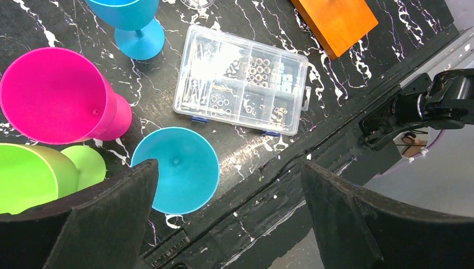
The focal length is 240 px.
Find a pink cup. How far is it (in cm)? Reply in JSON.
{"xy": [63, 107], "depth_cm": 27.2}
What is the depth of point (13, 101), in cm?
20.7
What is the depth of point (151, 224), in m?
0.380
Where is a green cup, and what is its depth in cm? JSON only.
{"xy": [38, 172], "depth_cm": 23.4}
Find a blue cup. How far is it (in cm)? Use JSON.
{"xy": [175, 145], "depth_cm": 26.4}
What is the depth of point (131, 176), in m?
0.112
